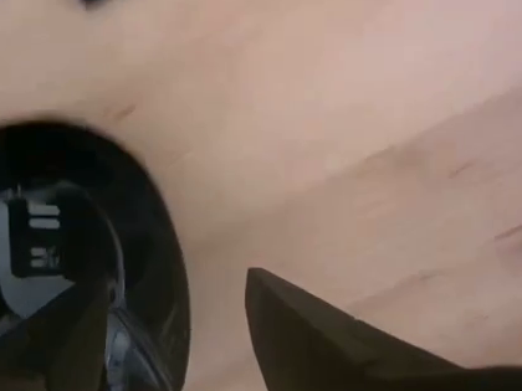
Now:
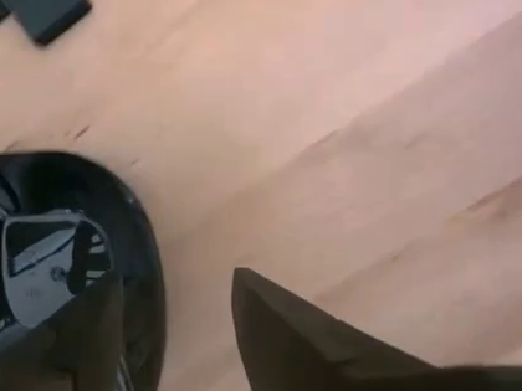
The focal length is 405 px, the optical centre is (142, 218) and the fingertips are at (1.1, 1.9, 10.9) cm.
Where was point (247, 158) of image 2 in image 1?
[297, 165]
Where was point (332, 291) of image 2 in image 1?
[359, 303]
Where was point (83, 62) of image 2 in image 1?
[133, 35]
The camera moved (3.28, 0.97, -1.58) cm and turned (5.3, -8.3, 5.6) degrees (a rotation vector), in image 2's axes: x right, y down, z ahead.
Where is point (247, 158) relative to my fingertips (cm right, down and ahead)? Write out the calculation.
Same point in image 1: (297, 165)
Lens distortion: small
Without the rotation = (297, 165) rotated by (-5.3, 8.3, -5.6) degrees = (362, 182)
Shift in x = 362 − 247 = 115 px
Pixels from centre = 362 − 142 = 220 px
Depth = (focal length × move right − pixels from centre × move ahead) / shift = (405 × 3.28 − 220 × (-1.58)) / 115 = (1328.4 − (-347.6)) / 115 = 1676 / 115 = 14.6 cm
Right of the camera = (x − centre x) × depth / focal length = (247 − 142) × 14.6 / 405 = 3.8 cm
Down from the camera = (y − centre y) × depth / focal length = (158 − 218) × 14.6 / 405 = -2.2 cm
From the fingertips = (right, down, depth) − fingertips = (3.8, -2.2, 14.6) − (1.1, 1.9, 10.9) = (2.7, -4.1, 3.7) cm
Between the fingers? no
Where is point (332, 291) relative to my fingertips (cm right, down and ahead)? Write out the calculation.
Same point in image 1: (359, 303)
Lens distortion: small
Without the rotation = (359, 303) rotated by (-5.3, 8.3, -5.6) degrees = (458, 326)
Shift in x = 458 − 332 = 126 px
Pixels from centre = 458 − 142 = 316 px
Depth = (focal length × move right − pixels from centre × move ahead) / shift = (405 × 3.28 − 316 × (-1.58)) / 126 = (1328.4 − (-499.28)) / 126 = 1827.68 / 126 = 14.5 cm
Right of the camera = (x − centre x) × depth / focal length = (332 − 142) × 14.5 / 405 = 6.8 cm
Down from the camera = (y − centre y) × depth / focal length = (291 − 218) × 14.5 / 405 = 2.6 cm
From the fingertips = (right, down, depth) − fingertips = (6.8, 2.6, 14.5) − (1.1, 1.9, 10.9) = (5.7, 0.7, 3.6) cm
Between the fingers? no
